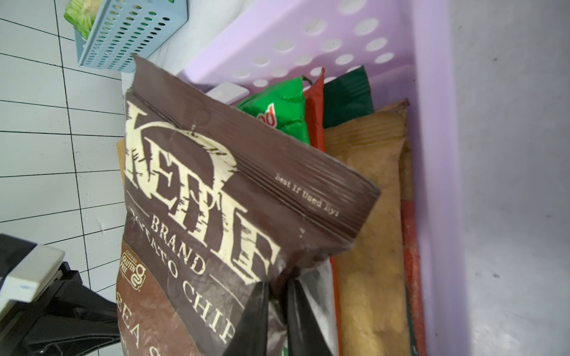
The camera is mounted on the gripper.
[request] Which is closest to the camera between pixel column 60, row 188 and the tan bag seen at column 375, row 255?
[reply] The tan bag seen at column 375, row 255.
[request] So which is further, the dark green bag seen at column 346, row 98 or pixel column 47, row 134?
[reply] Pixel column 47, row 134.
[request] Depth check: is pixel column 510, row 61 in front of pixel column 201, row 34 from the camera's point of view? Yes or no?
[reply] Yes.
